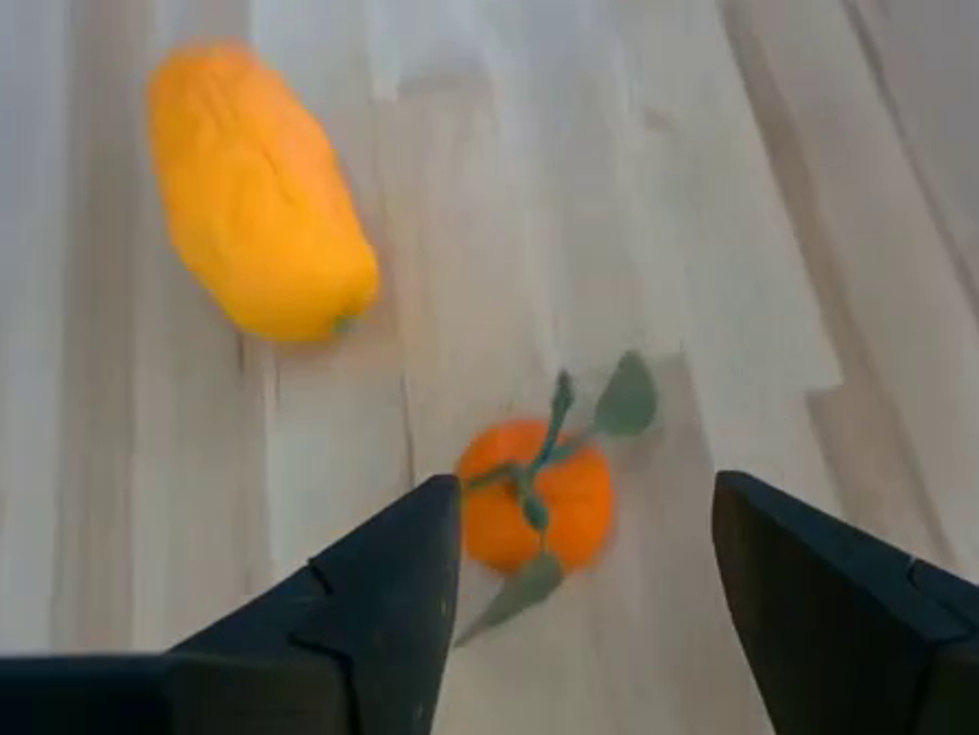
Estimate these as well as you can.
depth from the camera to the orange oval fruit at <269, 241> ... 20cm
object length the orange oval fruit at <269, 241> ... 10cm
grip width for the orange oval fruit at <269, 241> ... 5cm
